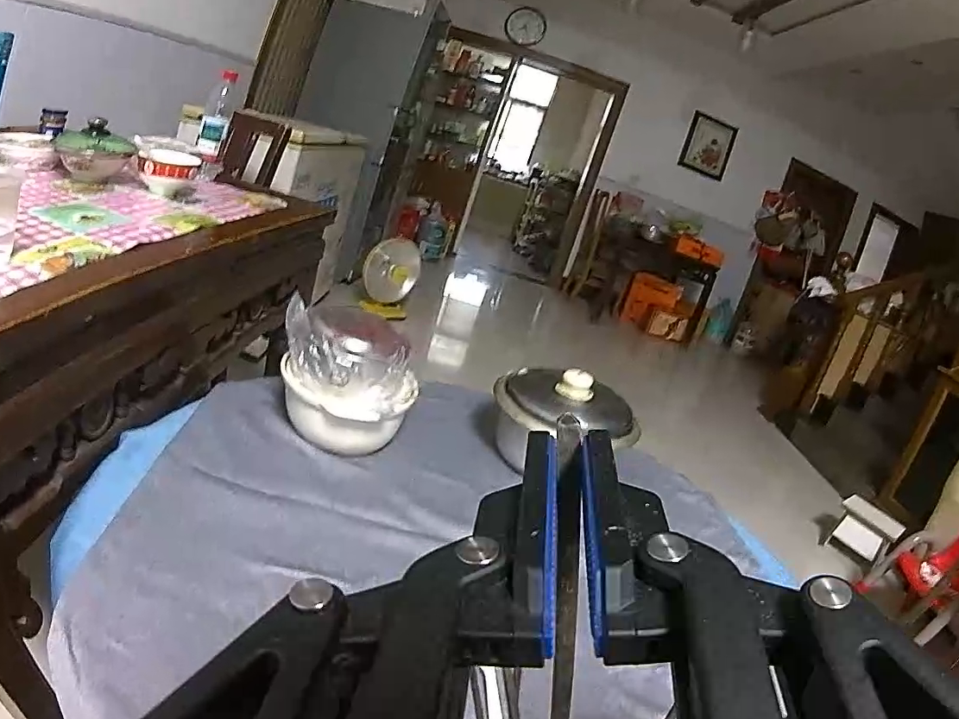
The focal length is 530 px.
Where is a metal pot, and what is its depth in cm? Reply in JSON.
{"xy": [533, 396], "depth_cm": 71.5}
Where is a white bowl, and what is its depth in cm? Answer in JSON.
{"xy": [323, 427], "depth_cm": 57.7}
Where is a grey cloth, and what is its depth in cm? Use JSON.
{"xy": [241, 509], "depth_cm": 44.1}
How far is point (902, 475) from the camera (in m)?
2.011
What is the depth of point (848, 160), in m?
4.935
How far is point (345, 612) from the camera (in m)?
0.067
